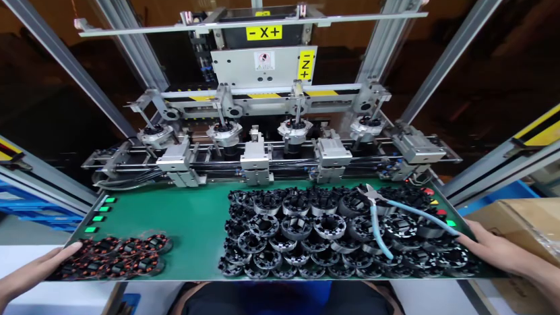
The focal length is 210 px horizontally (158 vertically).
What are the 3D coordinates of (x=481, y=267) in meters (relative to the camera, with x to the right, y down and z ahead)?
(0.366, 0.268, 0.389)

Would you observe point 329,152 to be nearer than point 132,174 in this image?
Yes

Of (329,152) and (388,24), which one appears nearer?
(329,152)

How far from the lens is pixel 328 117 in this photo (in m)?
1.048

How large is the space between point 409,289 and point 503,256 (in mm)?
683

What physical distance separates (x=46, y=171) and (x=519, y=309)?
112.6cm

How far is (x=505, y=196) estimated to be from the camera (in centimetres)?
112.3

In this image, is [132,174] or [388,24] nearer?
[132,174]

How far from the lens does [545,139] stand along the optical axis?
40.0 centimetres

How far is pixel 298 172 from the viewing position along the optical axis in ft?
2.056

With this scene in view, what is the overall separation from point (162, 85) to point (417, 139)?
3.718 ft

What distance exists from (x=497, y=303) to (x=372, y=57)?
46.43 inches

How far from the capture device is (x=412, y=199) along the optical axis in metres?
0.401

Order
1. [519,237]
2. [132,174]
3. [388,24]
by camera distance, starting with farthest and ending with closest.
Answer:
[388,24], [132,174], [519,237]

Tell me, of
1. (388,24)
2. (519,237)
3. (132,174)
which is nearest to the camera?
(519,237)

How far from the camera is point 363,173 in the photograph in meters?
0.632

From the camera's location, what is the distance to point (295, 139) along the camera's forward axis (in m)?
0.571

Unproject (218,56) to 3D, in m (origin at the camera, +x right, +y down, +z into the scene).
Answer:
(-0.146, -0.309, 0.537)

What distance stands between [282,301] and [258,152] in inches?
39.18

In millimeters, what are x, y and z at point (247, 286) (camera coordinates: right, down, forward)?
(-164, 863, 957)

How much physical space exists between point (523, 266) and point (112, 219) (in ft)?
2.851

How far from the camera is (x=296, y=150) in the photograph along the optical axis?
0.626 meters

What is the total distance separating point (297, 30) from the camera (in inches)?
21.70
